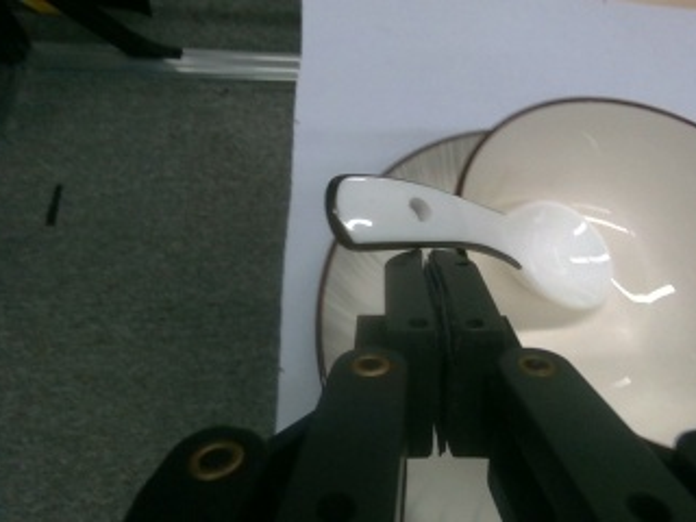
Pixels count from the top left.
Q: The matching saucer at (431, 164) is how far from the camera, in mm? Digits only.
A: 193
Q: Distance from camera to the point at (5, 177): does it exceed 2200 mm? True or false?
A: false
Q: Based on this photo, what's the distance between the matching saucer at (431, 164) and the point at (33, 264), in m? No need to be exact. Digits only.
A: 0.97
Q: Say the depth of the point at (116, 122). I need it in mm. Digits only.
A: 1099
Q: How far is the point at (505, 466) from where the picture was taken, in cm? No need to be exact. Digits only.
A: 7
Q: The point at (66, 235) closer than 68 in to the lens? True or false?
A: true
